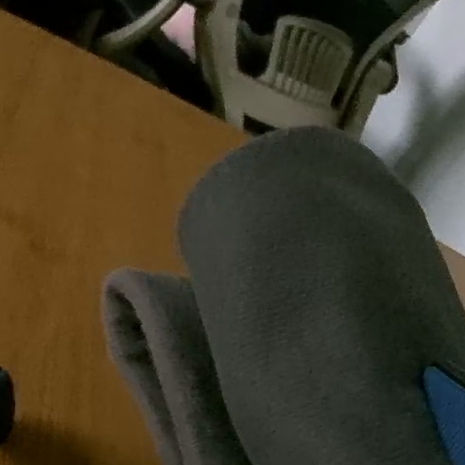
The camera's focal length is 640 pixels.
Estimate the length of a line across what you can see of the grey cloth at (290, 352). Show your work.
Actual size ≈ 9.5 cm
Edges: (145, 412), (453, 285)
Size in the image = √((453 - 145)² + (412 - 285)²) = 333 px
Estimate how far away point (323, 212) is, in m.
0.17
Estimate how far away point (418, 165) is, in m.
1.25
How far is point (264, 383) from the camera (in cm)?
14.9
